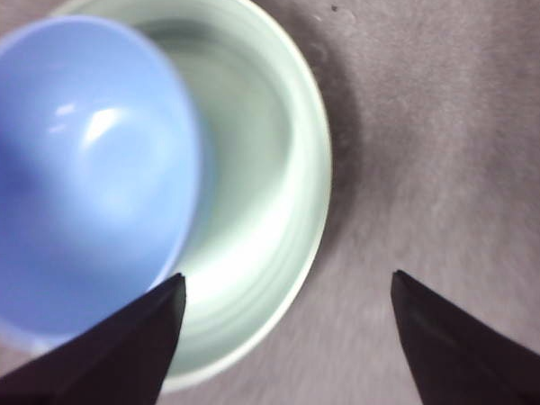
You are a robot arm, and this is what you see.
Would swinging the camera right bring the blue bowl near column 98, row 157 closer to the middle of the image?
no

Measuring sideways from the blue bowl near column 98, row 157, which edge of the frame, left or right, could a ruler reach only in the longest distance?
right

